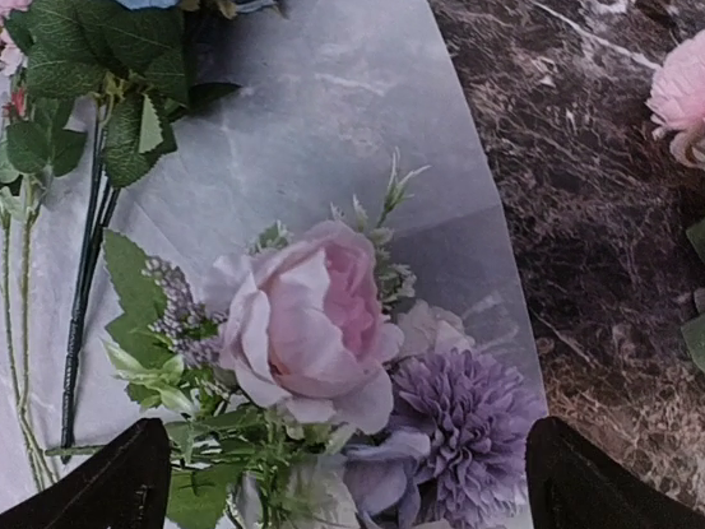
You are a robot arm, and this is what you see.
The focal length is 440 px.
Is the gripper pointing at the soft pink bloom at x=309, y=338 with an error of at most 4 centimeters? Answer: Yes
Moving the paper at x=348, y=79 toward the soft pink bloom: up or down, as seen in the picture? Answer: Down
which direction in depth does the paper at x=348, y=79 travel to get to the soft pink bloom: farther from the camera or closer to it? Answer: Closer
